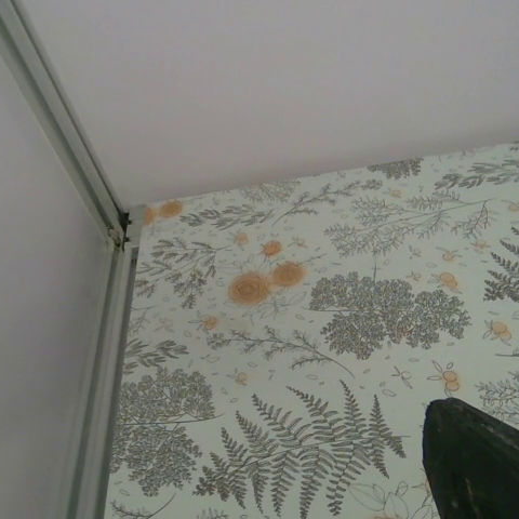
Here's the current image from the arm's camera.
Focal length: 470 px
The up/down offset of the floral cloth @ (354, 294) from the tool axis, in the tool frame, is 138 mm down.
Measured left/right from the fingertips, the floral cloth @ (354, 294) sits 142 mm to the right.
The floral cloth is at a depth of 426 mm.
